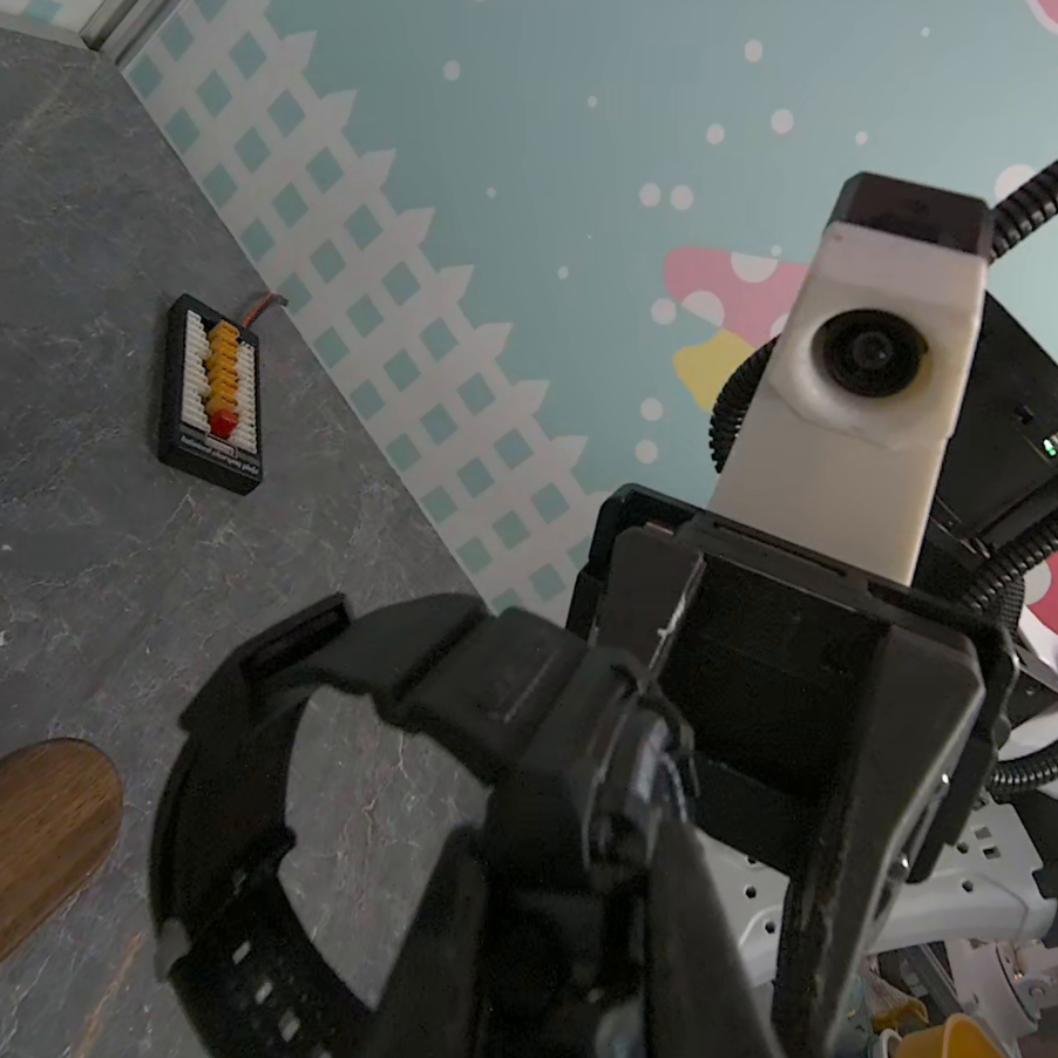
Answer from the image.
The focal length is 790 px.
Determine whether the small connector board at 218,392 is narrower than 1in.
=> No.
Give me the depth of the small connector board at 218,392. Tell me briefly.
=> In this image, the depth of the small connector board at 218,392 is roughly 55.9cm.
